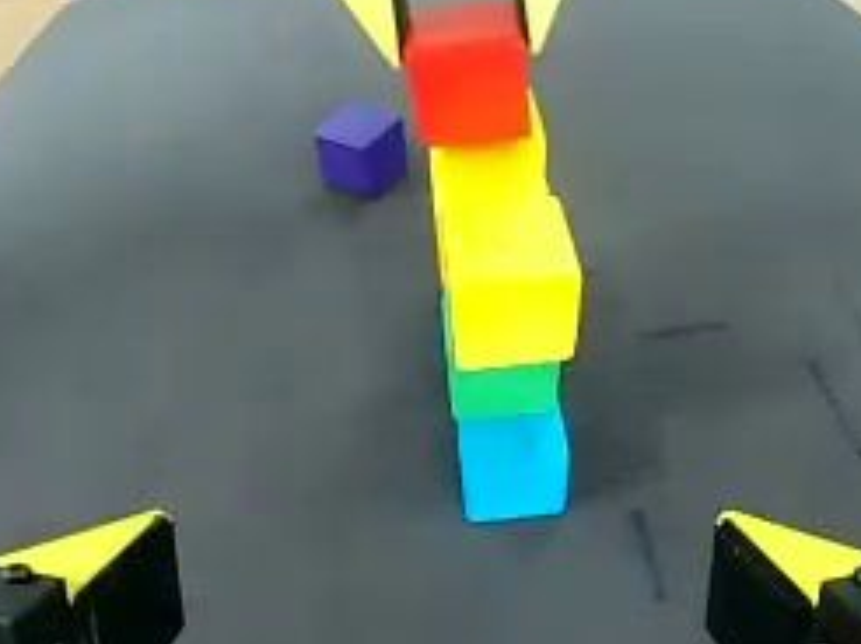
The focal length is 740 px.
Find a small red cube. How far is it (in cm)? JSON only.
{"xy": [467, 78], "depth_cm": 18.6}
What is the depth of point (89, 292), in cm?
30.4
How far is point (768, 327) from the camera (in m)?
0.269
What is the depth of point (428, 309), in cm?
28.6
